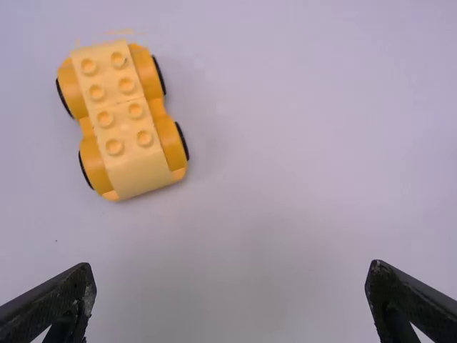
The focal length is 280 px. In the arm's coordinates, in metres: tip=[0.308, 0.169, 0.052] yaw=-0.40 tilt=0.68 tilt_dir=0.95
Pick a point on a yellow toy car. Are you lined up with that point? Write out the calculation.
Yellow toy car: at (127, 129)
Spot straight below the gripper: (208, 257)
Error right in the picture ≈ -0.048 m
Error up in the picture ≈ 0.071 m
Picture right, in the arm's axes = (cos(yaw), sin(yaw)) = (cos(-0.40), sin(-0.40)) = (0.921, -0.389)
Picture up, in the arm's axes = (-sin(yaw), cos(yaw)) = (0.389, 0.921)
Move = error right × picture right + error up × picture up = -0.048 × (0.921, -0.389) + 0.071 × (0.389, 0.921) = (-0.017, 0.084) m
Goal = tip + move = (0.308, 0.169) + (-0.017, 0.084) = (0.291, 0.253) m
Distance to move = √((-0.017)² + 0.084²) = 0.086 m
Lined up (within 0.02 m)? 0.086 ≥ 0.02, so no
